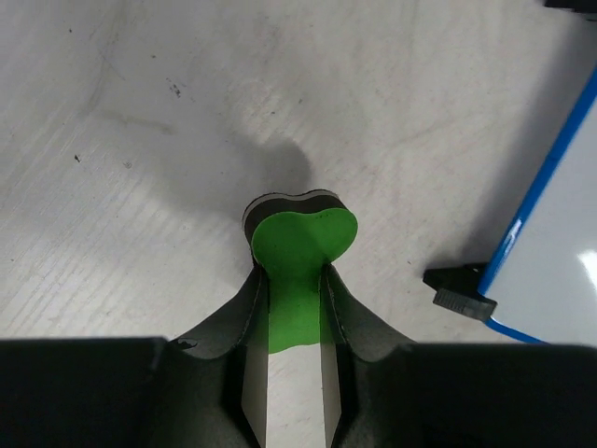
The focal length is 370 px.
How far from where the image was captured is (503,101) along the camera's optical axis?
0.171 m

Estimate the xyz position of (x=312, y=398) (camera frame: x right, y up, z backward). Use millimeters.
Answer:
(8, -116, -253)

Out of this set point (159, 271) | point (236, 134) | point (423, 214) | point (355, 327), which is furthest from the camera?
point (423, 214)

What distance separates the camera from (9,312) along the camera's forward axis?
15.1 centimetres

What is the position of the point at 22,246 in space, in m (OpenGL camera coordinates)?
(-0.107, -0.007, -0.139)

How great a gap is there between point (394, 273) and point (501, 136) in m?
0.091

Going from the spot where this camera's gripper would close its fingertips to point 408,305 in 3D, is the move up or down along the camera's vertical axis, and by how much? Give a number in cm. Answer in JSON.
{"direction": "down", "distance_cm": 3.1}

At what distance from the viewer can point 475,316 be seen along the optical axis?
0.201 meters

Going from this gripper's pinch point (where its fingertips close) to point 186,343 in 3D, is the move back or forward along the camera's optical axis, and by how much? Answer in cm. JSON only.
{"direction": "back", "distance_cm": 7.6}

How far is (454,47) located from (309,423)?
25.5 cm

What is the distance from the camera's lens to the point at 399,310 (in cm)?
23.0

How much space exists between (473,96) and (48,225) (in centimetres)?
18.6

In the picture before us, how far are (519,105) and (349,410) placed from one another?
0.177 meters

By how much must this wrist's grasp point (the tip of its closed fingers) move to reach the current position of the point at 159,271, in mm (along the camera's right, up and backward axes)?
(-61, -1, -14)

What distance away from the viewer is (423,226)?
0.649ft

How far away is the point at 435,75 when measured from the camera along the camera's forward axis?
153 millimetres

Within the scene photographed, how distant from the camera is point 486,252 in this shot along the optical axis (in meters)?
0.227

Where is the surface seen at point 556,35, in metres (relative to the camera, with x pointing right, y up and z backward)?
(0.114, 0.087, -0.162)

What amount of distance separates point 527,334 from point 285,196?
0.537 ft

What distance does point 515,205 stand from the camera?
0.212 meters

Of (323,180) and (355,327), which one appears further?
(323,180)

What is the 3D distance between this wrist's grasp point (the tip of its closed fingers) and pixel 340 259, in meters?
0.048

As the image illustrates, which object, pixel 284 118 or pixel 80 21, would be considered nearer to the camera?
pixel 80 21

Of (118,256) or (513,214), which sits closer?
(118,256)

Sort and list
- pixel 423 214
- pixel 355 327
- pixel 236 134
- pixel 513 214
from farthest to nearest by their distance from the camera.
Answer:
pixel 513 214 > pixel 423 214 > pixel 236 134 > pixel 355 327

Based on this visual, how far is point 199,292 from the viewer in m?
0.176

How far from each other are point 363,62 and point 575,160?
0.110m
